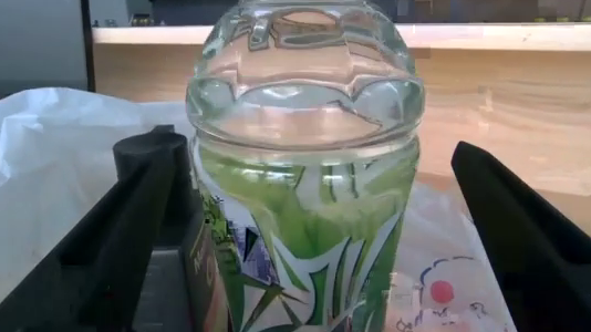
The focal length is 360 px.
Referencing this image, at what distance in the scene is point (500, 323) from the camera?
12.08 inches

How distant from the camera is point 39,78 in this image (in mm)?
572

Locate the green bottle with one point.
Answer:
(302, 247)

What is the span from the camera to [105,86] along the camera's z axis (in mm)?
779

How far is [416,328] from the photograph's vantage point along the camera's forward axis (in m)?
0.313

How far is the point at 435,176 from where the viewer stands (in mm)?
570

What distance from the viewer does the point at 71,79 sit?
0.565m
